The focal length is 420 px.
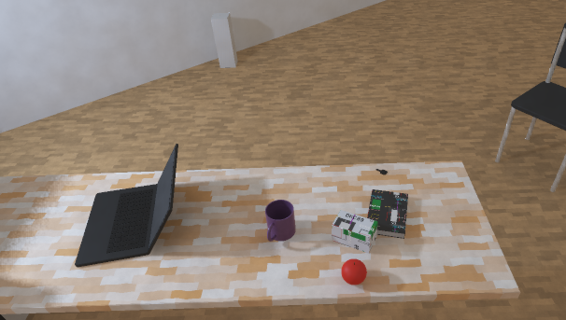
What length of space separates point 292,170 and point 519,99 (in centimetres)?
171.6

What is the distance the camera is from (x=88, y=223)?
1.418m

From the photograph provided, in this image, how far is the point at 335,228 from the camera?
1234mm

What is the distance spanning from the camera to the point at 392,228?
126.7 centimetres

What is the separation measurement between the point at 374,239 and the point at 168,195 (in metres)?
0.634

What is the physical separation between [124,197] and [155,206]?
6.02 inches

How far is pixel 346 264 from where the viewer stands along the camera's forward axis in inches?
44.80

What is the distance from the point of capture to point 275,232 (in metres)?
1.278

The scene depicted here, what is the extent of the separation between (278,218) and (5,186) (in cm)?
104.2

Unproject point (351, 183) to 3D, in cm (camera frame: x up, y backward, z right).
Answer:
(-8.4, -147.1, 24.4)

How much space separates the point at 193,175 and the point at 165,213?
1.176 ft

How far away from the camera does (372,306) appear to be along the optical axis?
1993 millimetres

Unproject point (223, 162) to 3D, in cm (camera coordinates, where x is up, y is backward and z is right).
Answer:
(-2.1, -294.5, -40.7)

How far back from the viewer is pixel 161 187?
1.436 m

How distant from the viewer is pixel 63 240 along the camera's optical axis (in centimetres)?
138.7

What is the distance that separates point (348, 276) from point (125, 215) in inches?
30.34

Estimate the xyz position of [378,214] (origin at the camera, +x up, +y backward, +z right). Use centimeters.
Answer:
(-17.4, -131.6, 30.6)

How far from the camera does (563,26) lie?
7.732ft
